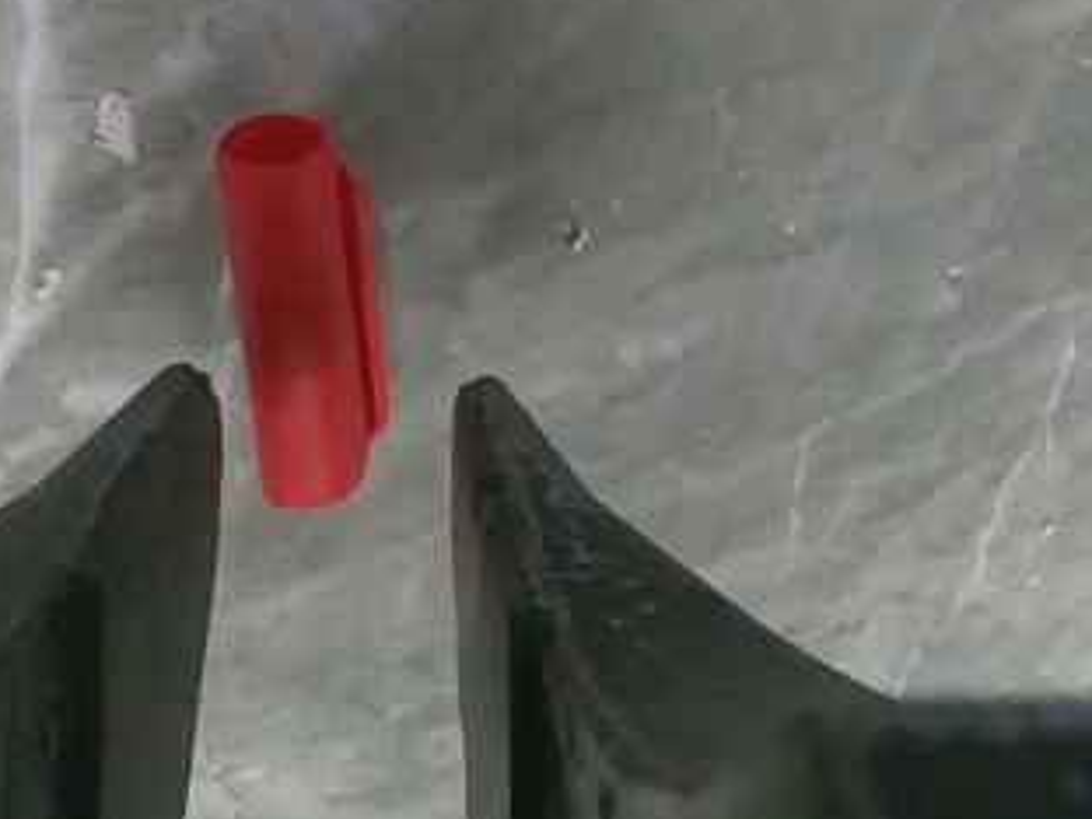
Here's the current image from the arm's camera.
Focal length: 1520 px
- What width must the gripper clear to close on the red cap? Use centimeters. Format: JSON
- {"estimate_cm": 1.5}
